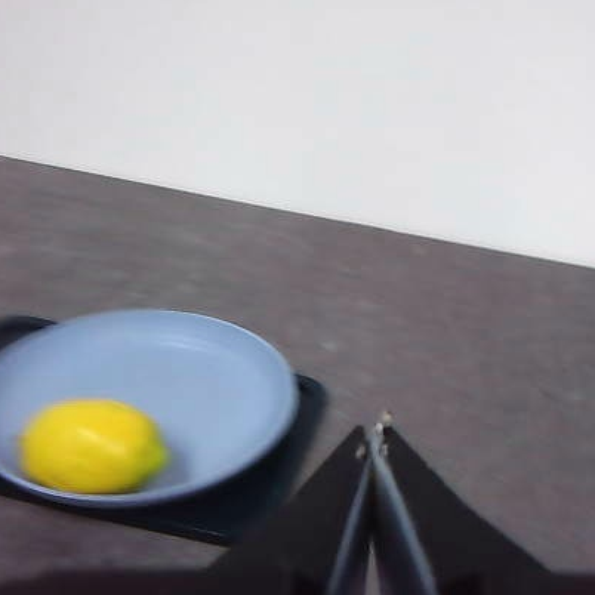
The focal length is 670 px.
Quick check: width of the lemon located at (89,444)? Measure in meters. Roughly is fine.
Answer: 0.05 m.
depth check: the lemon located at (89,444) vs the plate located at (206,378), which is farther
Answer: The plate.
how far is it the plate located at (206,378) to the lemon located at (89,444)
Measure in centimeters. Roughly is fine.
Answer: 14 cm.
